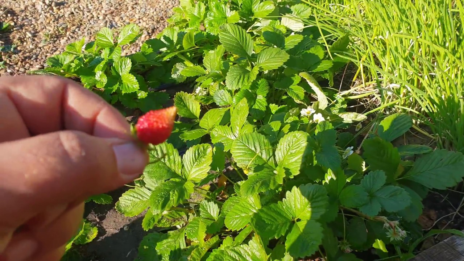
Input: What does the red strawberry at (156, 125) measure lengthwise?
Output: It measures roughly 0.018 m.
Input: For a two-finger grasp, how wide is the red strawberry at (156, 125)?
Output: 0.013 m or so.
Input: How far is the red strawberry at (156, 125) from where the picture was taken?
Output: Approximately 0.180 m.
